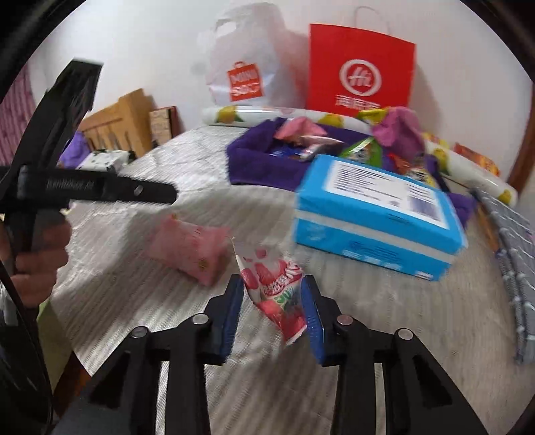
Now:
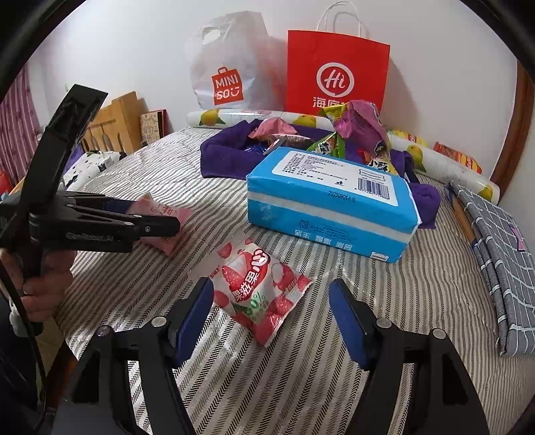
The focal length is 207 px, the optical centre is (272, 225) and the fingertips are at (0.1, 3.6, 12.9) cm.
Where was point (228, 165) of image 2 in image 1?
[259, 171]
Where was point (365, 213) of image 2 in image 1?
[418, 236]
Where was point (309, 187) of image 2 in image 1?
[366, 209]
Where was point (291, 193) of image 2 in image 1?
[346, 215]
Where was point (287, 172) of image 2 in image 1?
[339, 189]
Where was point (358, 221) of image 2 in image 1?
[410, 242]
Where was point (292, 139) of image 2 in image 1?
[324, 142]
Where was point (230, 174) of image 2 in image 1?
[261, 181]
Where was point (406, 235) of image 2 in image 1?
[451, 256]
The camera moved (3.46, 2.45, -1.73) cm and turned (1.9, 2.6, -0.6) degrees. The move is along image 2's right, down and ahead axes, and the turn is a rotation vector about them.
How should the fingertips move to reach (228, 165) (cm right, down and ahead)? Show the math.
Same point in image 1: (259, 171)
Lens distortion: too large to triangulate
Depth by eye ≈ 28.0 cm
Right of the camera ≈ -6.3 cm
Down from the camera ≈ -8.6 cm
From the fingertips = (right, down, depth) − fingertips = (-6.3, -8.6, 28.0) − (0.1, 3.6, 12.9) = (-6.4, -12.2, 15.1) cm
Would closing now pinch that exact spot? no
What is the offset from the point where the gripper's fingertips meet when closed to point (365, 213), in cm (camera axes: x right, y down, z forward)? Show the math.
Same point in image 1: (418, 236)
Lens distortion: too large to triangulate
Depth by eye ≈ 15.8 cm
Right of the camera ≈ 7.7 cm
Down from the camera ≈ -1.0 cm
From the fingertips = (right, down, depth) − fingertips = (7.7, -1.0, 15.8) − (0.1, 3.6, 12.9) = (7.6, -4.6, 2.9) cm
Would closing now pinch that exact spot? no
